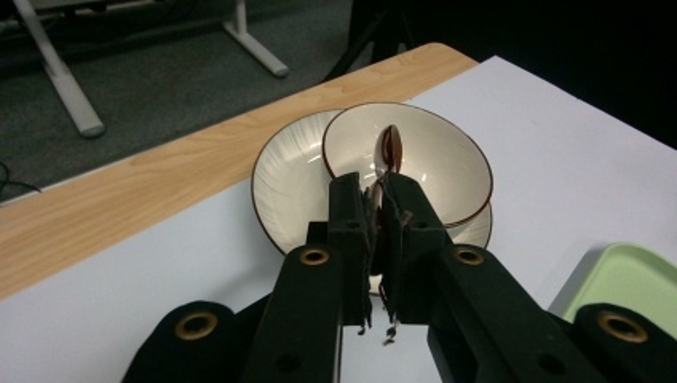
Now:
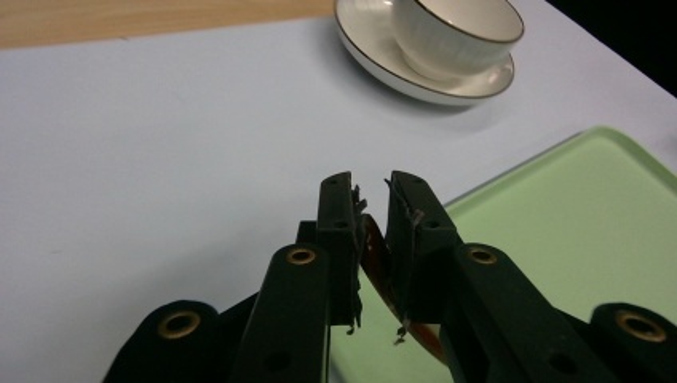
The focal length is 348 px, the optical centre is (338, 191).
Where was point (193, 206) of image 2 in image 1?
out of view
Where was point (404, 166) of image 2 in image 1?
out of view
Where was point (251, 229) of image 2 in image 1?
out of view
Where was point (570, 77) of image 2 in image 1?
[557, 163]
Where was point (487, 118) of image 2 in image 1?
hidden
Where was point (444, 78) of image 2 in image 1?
hidden
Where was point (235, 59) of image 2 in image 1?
[132, 295]
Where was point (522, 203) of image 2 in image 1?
out of view
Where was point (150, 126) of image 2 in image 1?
out of view
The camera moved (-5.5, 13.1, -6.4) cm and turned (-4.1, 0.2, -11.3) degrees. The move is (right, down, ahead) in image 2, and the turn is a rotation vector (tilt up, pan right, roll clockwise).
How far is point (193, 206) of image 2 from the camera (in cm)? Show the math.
In image 1: out of view, so can't triangulate
Depth ≈ 20.1 cm
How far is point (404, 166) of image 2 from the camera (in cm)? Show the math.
In image 1: out of view, so can't triangulate
Depth ≈ 26.3 cm
